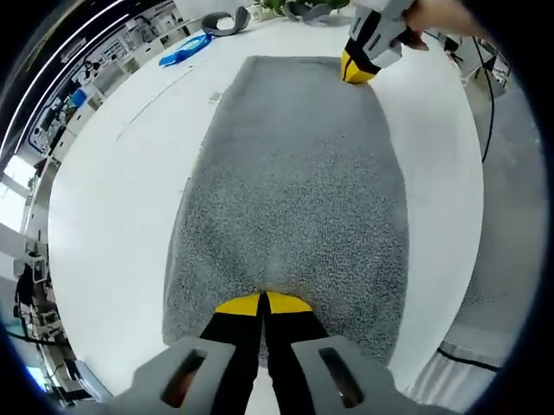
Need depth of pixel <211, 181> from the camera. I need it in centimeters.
14.9 centimeters.
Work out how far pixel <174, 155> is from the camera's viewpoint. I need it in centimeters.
18.9 centimeters.
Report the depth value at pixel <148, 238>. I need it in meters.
0.158 meters.
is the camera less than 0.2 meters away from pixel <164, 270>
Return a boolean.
True
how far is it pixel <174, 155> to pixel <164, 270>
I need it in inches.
5.1 inches.
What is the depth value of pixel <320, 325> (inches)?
2.7 inches.
